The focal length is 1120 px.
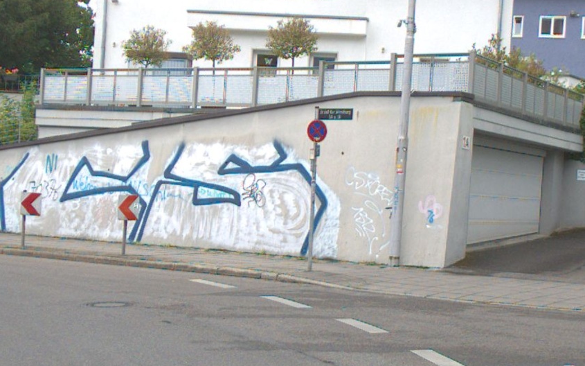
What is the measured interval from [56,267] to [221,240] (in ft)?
15.8

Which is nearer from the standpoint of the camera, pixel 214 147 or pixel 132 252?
pixel 132 252

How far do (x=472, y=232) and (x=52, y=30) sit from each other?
82.7 feet

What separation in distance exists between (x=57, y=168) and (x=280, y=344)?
18.9 metres

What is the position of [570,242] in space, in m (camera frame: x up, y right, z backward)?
(-1.40, 6.84, -27.63)

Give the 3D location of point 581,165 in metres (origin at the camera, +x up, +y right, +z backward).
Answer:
(0.46, 8.02, -31.33)

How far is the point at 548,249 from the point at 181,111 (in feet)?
31.2

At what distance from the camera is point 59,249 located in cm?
2595

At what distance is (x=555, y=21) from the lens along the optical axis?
54.3 m

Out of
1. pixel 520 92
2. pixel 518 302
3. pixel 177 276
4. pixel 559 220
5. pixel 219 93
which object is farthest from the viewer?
pixel 559 220

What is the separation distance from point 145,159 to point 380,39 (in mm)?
8257

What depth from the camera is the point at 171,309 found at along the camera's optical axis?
51.1 ft

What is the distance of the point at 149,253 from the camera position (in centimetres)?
2498

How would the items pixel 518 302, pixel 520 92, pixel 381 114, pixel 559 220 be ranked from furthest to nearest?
pixel 559 220, pixel 520 92, pixel 381 114, pixel 518 302

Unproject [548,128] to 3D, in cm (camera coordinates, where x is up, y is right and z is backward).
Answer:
(126, 621, -2739)

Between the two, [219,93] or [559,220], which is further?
[559,220]

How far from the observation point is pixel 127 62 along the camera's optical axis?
35548 mm

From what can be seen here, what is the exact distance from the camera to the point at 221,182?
2625cm

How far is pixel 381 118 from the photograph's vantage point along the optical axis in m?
23.8

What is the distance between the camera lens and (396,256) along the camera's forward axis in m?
23.1

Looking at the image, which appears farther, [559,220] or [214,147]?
[559,220]

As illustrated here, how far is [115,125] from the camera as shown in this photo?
1161 inches

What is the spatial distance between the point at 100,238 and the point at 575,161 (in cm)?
1326
